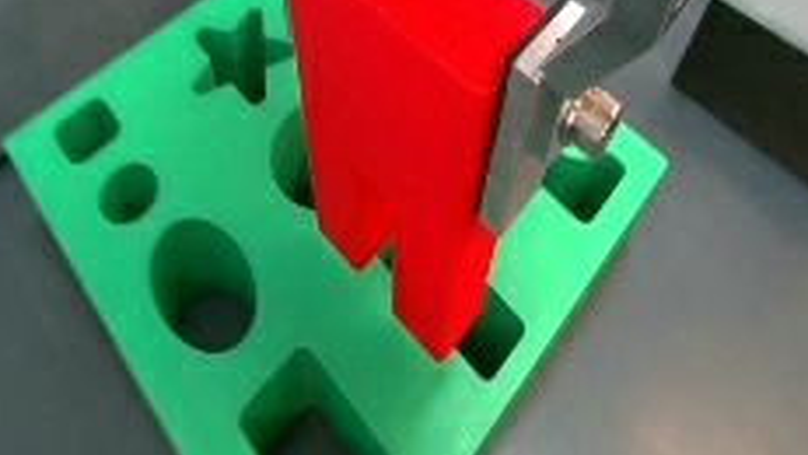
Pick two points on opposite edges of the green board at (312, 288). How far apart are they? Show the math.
Real span ≈ 23.7 cm
Opposite edges: (46, 110), (502, 416)
Span in pixels = √((502 - 46)² + (416 - 110)²) = 549 px
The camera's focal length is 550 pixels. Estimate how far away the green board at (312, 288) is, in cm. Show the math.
Distance from the camera = focal length × real span / span in pixels = 550 × 23.7 / 549 = 23.7 cm
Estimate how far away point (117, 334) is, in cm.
21.6
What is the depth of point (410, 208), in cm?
15.0
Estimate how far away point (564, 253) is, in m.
0.238
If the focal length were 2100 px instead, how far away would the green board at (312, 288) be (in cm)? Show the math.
Distance from the camera = focal length × real span / span in pixels = 2100 × 23.7 / 549 = 90.7 cm
